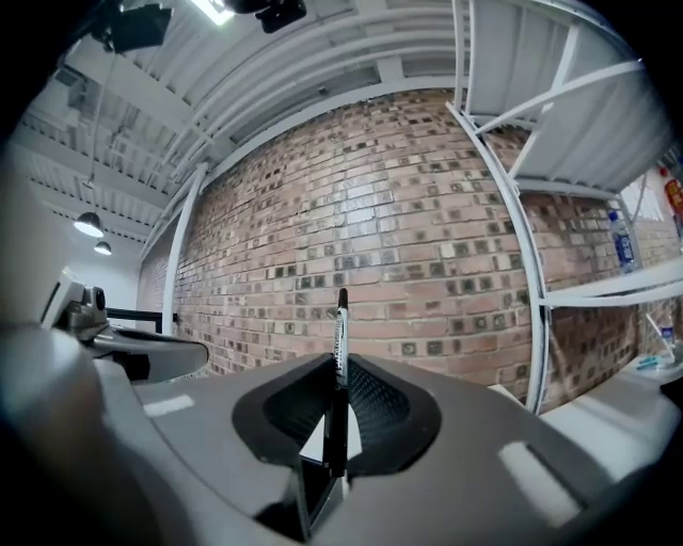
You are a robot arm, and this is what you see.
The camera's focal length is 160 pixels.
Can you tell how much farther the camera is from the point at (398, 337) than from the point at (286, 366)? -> 15.8 in.
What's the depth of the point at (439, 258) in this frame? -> 19.2 in.
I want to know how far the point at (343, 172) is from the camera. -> 27.5 in.
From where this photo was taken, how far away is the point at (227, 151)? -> 51.5 in.
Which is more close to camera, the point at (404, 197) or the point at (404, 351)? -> The point at (404, 351).
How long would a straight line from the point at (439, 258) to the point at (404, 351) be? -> 12.6 in.
